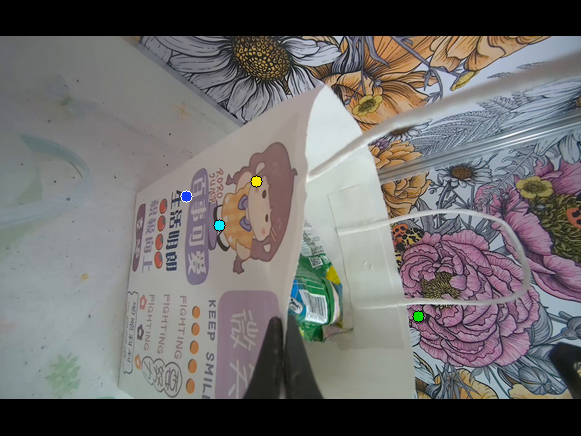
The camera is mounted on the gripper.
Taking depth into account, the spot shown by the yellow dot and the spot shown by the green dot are 28.8 inches apart.
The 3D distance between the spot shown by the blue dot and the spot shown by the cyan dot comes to 2.3 inches.
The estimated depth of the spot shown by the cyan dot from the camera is 5.6 inches.
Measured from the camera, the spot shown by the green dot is 25.7 inches away.
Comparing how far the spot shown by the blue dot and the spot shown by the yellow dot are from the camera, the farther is the spot shown by the blue dot.
